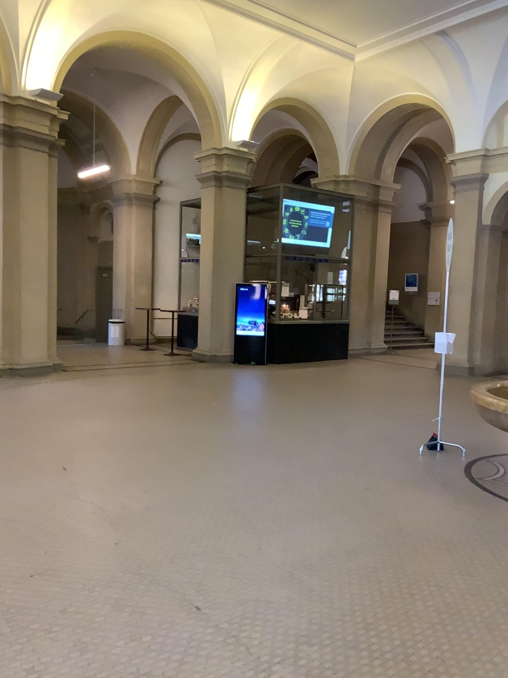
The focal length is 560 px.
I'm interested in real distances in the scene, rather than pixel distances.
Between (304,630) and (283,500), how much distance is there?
169 cm

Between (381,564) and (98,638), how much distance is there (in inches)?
66.9

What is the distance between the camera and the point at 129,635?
262cm

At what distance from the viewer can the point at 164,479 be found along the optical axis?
15.5 ft

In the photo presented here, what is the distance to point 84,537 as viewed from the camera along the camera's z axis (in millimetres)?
3609

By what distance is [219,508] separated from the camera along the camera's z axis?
4184 millimetres

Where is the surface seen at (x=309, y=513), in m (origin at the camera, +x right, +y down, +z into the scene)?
(0.42, 1.34, 4.16)

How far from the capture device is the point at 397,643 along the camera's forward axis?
264cm

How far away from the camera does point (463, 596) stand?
3.10 metres

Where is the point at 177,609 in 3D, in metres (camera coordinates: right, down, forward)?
(-0.38, 1.40, 2.85)

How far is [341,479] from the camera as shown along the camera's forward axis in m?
4.92

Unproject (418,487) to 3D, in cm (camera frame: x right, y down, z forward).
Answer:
(140, 132, 478)

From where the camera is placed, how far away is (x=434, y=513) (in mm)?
4230

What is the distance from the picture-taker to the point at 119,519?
3912 mm
